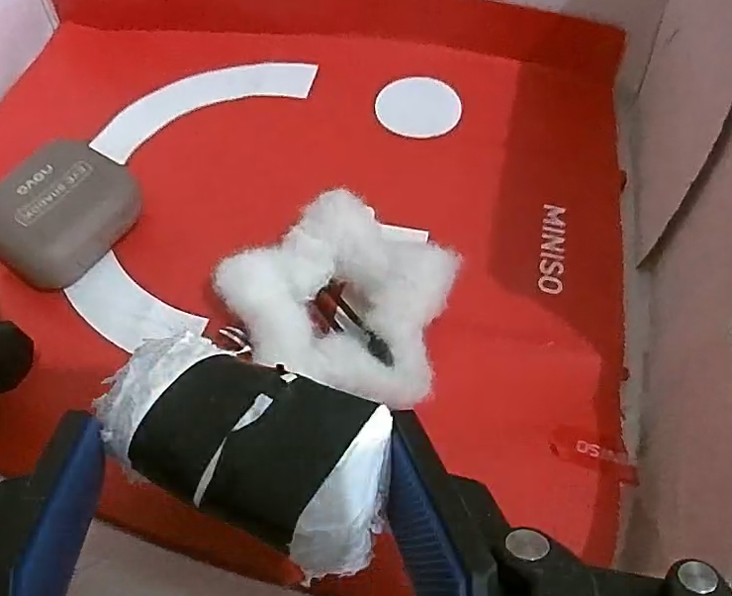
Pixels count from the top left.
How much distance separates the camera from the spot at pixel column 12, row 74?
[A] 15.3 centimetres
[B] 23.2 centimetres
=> [B] 23.2 centimetres
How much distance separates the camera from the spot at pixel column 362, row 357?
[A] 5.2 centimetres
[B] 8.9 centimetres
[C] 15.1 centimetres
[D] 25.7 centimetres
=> [C] 15.1 centimetres
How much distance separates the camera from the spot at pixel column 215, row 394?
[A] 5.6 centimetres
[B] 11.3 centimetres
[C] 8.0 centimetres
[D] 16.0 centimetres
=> [B] 11.3 centimetres
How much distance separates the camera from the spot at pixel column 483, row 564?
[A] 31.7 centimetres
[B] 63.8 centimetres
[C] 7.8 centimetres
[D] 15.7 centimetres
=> [C] 7.8 centimetres
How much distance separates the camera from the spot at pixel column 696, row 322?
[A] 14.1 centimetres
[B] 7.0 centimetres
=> [A] 14.1 centimetres
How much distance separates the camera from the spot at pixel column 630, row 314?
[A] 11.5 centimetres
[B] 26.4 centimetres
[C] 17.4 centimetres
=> [C] 17.4 centimetres
